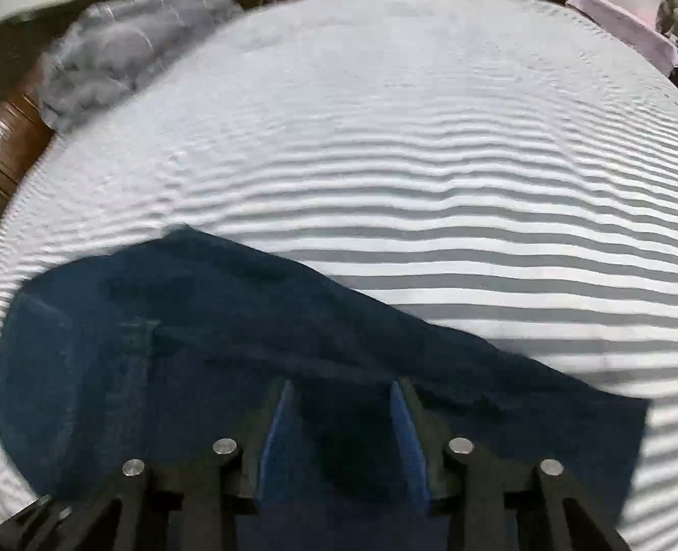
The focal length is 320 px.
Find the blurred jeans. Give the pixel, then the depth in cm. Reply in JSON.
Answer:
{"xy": [220, 327], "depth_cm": 16.1}

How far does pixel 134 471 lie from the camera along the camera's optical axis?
0.055 metres

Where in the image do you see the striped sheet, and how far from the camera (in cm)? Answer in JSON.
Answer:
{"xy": [445, 164], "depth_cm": 22.4}

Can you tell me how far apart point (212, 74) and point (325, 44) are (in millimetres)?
221

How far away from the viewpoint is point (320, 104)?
12.04 inches

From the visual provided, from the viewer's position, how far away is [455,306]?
0.160 metres

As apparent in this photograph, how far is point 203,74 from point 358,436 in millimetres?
669

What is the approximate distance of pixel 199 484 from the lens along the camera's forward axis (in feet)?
0.182

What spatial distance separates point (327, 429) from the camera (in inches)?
4.94

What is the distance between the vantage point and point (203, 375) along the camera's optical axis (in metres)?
0.149

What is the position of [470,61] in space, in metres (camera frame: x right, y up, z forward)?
(0.171, 0.289, 0.318)

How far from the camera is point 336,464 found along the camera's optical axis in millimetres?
118

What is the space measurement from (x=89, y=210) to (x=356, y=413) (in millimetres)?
423

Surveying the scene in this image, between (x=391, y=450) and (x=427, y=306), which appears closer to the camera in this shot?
(x=391, y=450)

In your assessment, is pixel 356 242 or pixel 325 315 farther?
pixel 356 242

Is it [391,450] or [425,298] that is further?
[425,298]

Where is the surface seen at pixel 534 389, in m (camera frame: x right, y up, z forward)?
(0.090, -0.050, 0.116)

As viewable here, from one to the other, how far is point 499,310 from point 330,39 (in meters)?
0.530

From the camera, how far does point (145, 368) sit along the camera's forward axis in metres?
0.158
